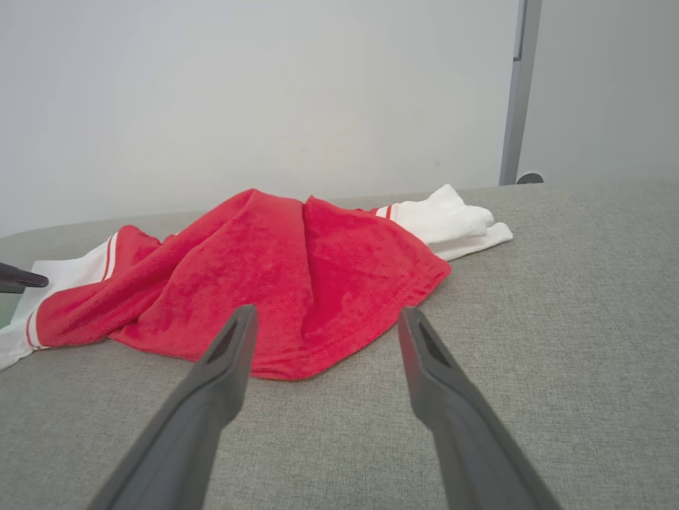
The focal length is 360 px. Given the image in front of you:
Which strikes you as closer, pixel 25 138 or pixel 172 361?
pixel 172 361

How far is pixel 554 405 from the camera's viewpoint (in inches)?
7.99

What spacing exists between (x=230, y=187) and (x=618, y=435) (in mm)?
637

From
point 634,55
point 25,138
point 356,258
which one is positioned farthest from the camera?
point 25,138

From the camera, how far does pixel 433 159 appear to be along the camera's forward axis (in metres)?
0.61

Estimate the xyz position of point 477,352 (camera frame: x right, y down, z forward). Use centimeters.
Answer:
(8.8, 6.3, 23.4)

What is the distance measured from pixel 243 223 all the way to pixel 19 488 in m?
0.22

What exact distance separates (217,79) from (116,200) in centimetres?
34.5

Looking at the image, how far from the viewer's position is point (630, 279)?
26.9 cm

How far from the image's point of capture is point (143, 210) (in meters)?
0.71

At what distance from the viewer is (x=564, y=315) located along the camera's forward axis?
0.25 m

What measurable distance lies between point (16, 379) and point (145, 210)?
19.70 inches

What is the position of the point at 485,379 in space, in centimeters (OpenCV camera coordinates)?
(8.8, 7.5, 22.0)

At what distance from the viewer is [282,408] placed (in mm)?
222

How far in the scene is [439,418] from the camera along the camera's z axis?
0.08 meters

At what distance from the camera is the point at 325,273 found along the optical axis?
28.2 centimetres

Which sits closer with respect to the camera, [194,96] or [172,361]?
[172,361]
